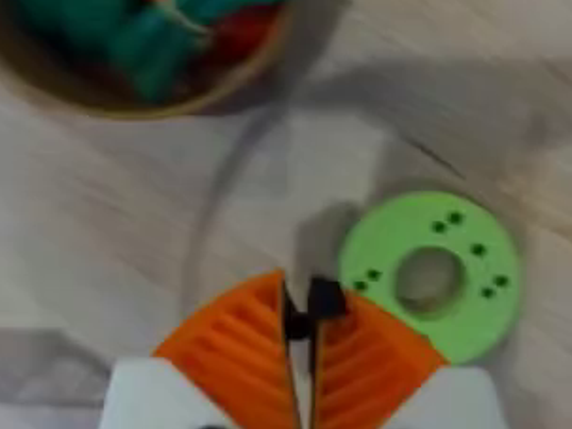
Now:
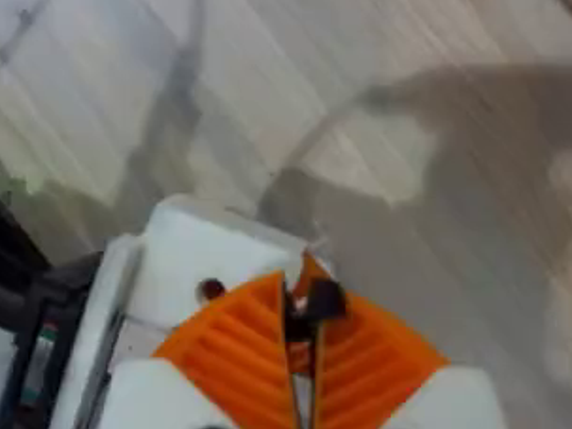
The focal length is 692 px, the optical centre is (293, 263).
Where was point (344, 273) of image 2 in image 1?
[61, 407]
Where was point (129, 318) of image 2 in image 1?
out of view
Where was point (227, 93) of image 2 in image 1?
out of view
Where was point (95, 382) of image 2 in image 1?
out of view
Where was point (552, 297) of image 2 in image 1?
hidden
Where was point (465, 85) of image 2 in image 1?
[90, 199]
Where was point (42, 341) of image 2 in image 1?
out of view
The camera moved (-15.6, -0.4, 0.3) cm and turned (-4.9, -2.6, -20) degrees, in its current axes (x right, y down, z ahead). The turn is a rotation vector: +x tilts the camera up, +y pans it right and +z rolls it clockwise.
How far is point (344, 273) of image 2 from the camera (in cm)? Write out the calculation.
Same point in image 1: (61, 407)
Lens distortion: small
Corrected for the turn = (61, 407) rotated by (4.9, 2.6, 20) degrees = (73, 266)
Parallax in x = 73 − 344 = -271 px
Pixels from centre = 73 − 293 = -220 px
Depth = (focal length × move right − pixels from centre × move ahead) ÷ parallax = (692 × (-15.6) − (-220) × 0.3) ÷ (-271) = (-10795.2 − (-66)) ÷ (-271) = -10729.2 ÷ (-271) = 39.6 cm
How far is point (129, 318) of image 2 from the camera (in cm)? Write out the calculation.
Same point in image 1: out of view, so can't triangulate
Estimated depth ≈ 22.9 cm
